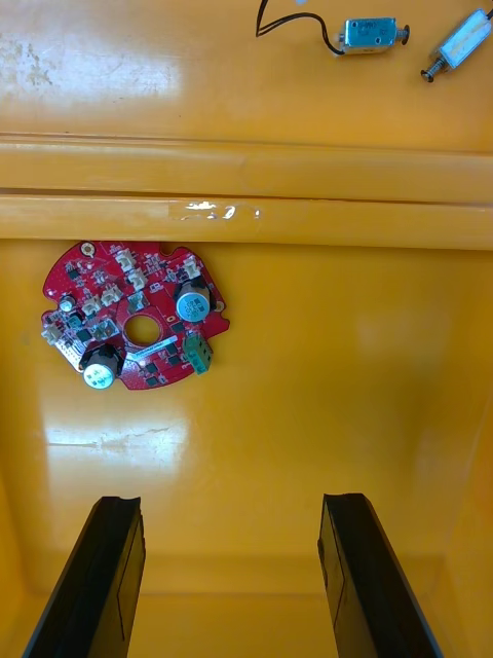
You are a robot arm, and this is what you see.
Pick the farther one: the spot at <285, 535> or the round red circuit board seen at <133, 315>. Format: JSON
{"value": "spot at <285, 535>"}
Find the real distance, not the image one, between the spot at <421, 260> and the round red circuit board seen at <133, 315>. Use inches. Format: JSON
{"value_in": 6.0}
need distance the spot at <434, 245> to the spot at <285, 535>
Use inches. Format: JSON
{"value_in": 8.9}
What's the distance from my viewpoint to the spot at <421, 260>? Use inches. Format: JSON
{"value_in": 8.3}
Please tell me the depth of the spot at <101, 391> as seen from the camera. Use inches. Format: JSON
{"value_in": 9.4}
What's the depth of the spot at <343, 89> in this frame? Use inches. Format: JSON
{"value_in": 7.2}
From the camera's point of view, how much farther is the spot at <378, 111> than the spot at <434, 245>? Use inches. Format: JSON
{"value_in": 1.7}
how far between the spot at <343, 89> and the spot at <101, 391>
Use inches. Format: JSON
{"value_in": 8.0}
